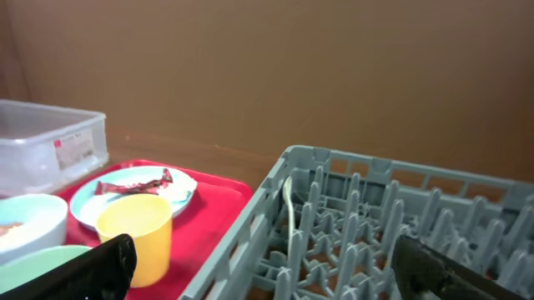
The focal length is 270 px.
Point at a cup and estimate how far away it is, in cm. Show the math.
Position in the image: (138, 216)
Edge pixels: (120, 199), (167, 269)
Apparent size = √((167 − 120)² + (269 − 199)²) = 84 px
True size ≈ 9.8 cm
Distance from the camera = focal length × true size ÷ apparent size = 270 × 9.8 ÷ 84 = 31.5 cm
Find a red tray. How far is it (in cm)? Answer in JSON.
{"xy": [221, 197], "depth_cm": 47.7}
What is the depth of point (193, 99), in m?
0.677
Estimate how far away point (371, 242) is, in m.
0.372
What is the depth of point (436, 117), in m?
0.529
